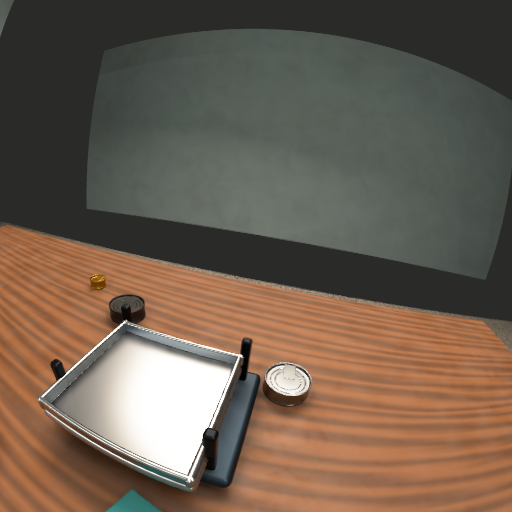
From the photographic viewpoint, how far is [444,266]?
3755 millimetres

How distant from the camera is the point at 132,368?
0.209m

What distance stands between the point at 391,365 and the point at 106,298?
0.469 meters

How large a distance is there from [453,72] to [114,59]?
21.155 ft

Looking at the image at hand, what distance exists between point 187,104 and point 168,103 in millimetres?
388

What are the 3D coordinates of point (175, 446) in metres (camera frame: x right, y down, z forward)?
(-0.058, 0.136, 0.144)

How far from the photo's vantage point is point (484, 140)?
9.641ft

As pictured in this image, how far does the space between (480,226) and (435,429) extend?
16.517 ft

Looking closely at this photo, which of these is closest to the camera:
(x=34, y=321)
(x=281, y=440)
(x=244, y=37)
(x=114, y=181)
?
(x=281, y=440)

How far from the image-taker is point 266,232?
13.822 feet

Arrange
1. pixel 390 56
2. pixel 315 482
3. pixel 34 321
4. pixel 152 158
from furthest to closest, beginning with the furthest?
pixel 152 158
pixel 390 56
pixel 34 321
pixel 315 482

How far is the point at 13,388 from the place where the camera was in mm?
169

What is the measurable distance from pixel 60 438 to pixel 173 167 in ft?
14.932

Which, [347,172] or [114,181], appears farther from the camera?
[114,181]

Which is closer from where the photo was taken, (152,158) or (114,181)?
(152,158)

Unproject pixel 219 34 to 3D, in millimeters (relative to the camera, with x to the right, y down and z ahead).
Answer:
(-632, -3833, 3295)

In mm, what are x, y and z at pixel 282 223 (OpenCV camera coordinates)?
(425, -522, 4119)

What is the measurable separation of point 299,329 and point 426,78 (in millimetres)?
4792

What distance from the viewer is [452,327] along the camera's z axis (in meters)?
0.427

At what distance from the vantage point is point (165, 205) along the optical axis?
14.465ft

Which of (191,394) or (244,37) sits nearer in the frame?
(191,394)

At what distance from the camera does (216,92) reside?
3654mm

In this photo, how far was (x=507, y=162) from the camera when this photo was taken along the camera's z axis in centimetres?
290.9
